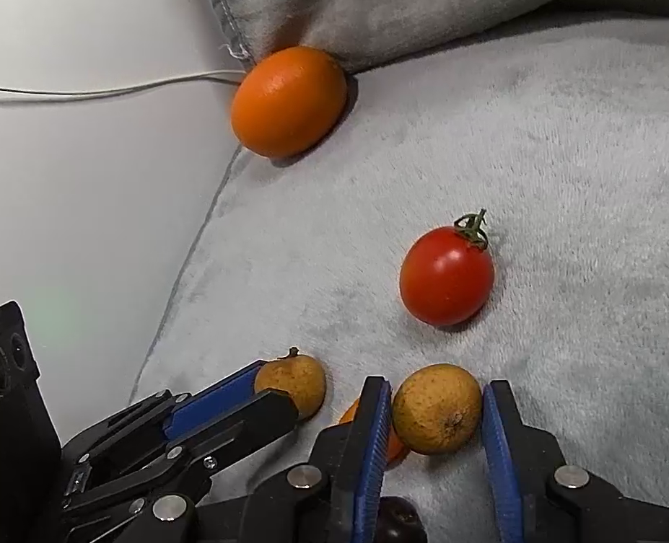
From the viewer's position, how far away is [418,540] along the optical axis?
11.7 centimetres

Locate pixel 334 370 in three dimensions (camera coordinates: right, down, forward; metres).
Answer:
(-0.001, 0.040, 0.180)

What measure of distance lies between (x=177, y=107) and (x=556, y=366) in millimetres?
321

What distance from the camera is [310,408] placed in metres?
0.171

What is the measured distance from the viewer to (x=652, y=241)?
0.350ft

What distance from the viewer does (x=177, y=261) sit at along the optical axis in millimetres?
344

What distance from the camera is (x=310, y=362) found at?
178 mm

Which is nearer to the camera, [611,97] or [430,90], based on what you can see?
[611,97]

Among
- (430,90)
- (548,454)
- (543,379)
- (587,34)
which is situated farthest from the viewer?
(430,90)

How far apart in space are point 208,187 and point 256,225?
9.8cm

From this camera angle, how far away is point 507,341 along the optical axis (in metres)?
0.132

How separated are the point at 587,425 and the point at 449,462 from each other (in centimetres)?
4.6

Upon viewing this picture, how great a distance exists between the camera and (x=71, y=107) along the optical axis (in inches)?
10.68

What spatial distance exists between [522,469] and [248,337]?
178mm

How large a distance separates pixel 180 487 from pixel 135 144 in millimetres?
263

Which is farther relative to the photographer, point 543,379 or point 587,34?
point 587,34

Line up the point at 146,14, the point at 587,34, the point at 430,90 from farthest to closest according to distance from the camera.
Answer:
1. the point at 146,14
2. the point at 430,90
3. the point at 587,34

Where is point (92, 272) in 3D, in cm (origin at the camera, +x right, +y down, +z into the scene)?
(-18.8, 0.0, 30.6)

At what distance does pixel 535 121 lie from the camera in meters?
0.155

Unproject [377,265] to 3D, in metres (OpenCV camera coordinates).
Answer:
(0.018, -0.003, 0.187)

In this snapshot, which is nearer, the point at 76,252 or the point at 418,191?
the point at 418,191

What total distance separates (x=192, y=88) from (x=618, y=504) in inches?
14.34

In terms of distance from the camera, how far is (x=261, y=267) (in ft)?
0.831
